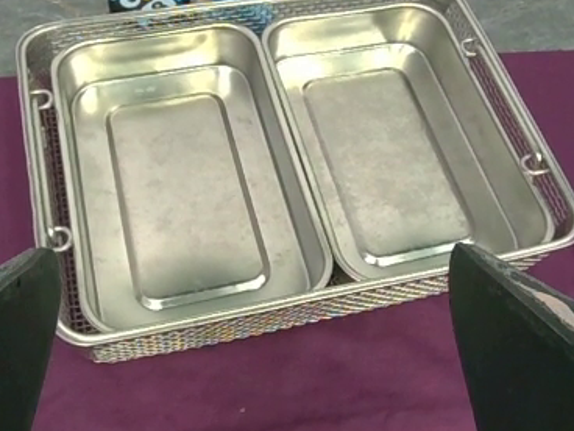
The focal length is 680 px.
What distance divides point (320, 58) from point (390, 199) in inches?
5.38

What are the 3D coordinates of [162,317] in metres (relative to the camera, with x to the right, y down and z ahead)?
(-0.083, 0.067, 0.449)

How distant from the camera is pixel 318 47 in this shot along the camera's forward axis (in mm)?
555

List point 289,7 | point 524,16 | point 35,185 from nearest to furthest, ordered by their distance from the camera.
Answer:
point 35,185 < point 289,7 < point 524,16

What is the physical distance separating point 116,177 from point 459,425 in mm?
294

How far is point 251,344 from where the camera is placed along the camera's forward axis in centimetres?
45.4

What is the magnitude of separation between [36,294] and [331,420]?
0.333 m

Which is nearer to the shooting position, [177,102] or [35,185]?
[35,185]

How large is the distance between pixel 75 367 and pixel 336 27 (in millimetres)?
328

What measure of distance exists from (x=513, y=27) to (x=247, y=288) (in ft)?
1.206

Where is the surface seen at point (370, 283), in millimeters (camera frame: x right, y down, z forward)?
(50, 41, 414)

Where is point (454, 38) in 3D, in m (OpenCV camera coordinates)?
(0.135, -0.143, 0.542)

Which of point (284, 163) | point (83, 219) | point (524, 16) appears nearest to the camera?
point (83, 219)

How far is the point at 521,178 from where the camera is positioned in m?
0.491

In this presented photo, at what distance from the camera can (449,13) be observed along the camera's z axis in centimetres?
54.6

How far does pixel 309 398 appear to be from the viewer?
440 millimetres

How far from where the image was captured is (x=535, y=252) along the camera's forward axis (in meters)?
0.437

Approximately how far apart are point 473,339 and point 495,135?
40.4 cm

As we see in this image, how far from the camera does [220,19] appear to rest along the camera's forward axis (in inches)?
20.39

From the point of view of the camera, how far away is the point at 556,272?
19.98 inches

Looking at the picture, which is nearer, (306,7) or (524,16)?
(306,7)

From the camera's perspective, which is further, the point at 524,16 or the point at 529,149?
the point at 524,16

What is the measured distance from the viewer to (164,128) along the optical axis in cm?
52.5
